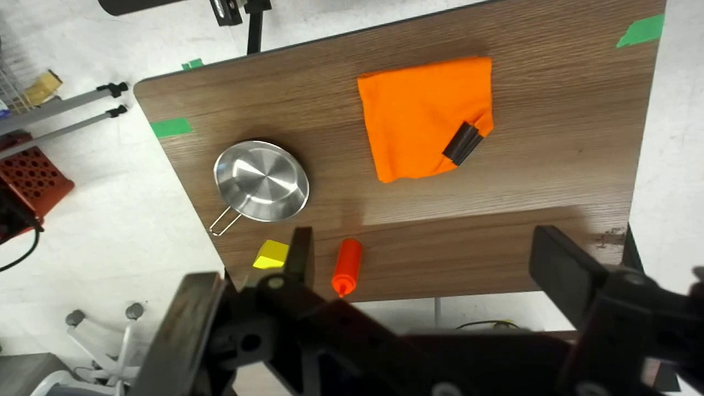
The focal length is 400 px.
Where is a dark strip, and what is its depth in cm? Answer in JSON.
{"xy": [462, 142], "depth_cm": 50.6}
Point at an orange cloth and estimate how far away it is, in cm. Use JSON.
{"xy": [421, 113], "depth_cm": 50.5}
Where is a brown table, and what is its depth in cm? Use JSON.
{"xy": [561, 165], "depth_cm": 53.4}
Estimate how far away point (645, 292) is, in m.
0.111
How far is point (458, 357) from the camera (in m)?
0.088
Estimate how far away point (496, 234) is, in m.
0.612
